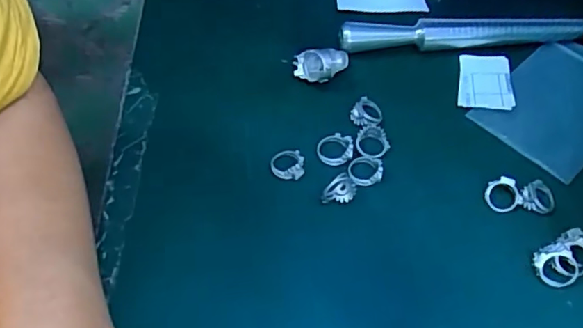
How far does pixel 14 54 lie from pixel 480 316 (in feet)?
0.878

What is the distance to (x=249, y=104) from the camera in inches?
15.19

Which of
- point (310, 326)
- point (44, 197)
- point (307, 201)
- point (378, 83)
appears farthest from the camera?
point (378, 83)

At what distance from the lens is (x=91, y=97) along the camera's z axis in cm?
138.5

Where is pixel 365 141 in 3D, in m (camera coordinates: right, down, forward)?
(0.050, -0.015, 0.363)

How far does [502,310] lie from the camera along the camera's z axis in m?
0.303

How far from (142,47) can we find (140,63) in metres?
0.017

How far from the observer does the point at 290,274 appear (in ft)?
1.021

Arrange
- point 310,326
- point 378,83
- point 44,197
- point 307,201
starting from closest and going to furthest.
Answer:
point 44,197
point 310,326
point 307,201
point 378,83

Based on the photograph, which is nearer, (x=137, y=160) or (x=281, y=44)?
(x=137, y=160)

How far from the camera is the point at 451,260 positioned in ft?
1.038

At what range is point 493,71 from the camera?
1.309ft

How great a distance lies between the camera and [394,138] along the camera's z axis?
367 mm

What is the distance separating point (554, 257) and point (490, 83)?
137 mm

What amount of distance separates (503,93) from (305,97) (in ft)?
0.459

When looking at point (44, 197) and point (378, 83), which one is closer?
point (44, 197)

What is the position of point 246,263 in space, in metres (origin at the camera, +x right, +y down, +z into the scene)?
(-0.026, 0.058, 0.318)

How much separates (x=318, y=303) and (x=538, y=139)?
19.0 cm

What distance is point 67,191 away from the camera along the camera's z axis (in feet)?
0.818

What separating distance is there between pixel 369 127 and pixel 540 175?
0.114 m

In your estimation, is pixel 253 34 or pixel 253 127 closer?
pixel 253 127

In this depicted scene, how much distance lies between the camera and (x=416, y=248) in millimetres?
318

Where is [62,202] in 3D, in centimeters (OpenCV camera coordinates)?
(-10.2, 1.7, 24.2)
